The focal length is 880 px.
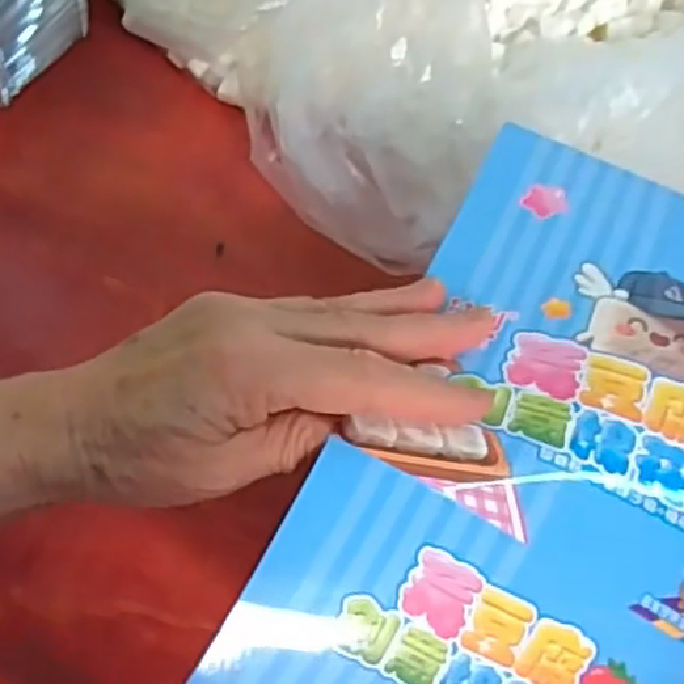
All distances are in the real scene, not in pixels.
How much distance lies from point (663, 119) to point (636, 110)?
2.2 centimetres

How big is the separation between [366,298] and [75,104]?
272 mm

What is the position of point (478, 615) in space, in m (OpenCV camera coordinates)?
(0.037, 0.079, 0.263)

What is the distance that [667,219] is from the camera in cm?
35.0

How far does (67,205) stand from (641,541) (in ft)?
1.069

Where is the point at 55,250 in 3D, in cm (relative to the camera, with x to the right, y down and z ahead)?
(-15.4, -4.9, 44.9)

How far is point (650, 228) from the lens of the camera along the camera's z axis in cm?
34.4

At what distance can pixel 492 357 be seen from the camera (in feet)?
1.005

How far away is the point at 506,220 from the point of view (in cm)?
34.1

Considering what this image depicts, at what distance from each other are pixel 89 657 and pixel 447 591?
18.3cm

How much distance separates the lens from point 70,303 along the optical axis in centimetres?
44.1

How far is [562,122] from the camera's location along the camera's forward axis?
45.6 cm

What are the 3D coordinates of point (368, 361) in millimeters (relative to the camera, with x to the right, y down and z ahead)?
(6, 6, 270)

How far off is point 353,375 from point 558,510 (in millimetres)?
72

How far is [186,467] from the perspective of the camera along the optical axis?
25.8 cm

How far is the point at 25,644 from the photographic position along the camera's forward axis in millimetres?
360

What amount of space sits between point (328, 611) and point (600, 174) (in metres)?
0.200

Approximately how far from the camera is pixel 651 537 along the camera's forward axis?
0.916ft

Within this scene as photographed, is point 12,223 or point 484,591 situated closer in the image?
point 484,591
